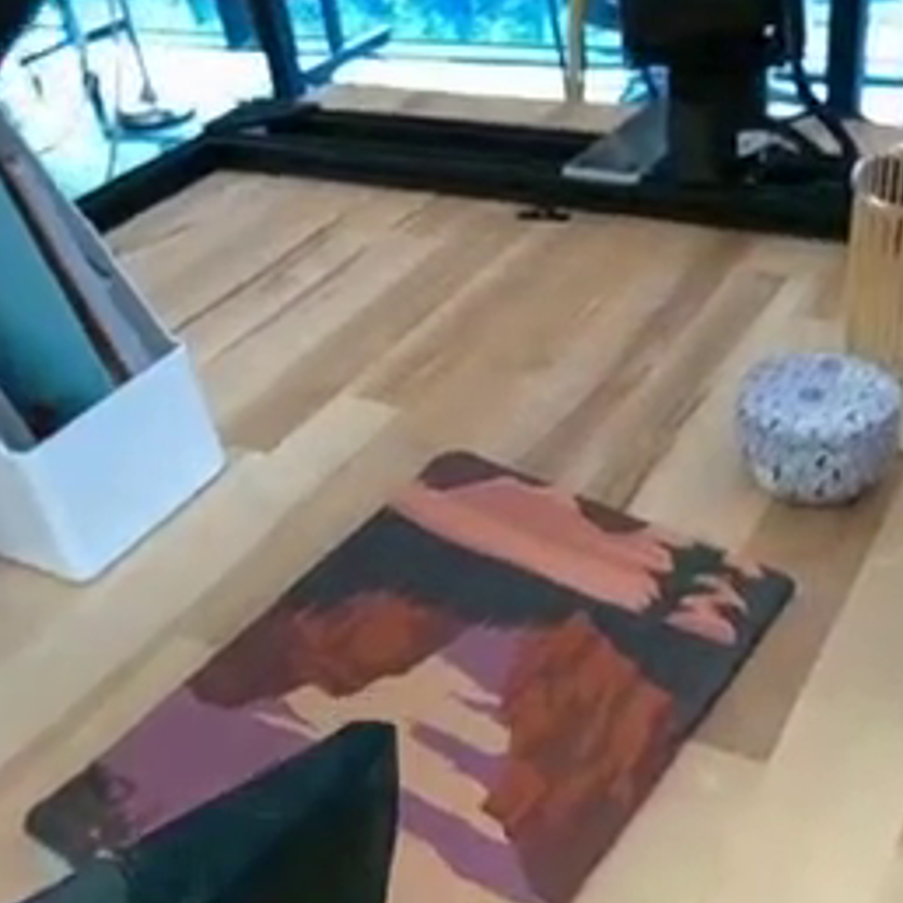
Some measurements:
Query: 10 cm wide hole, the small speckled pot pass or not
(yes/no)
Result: yes
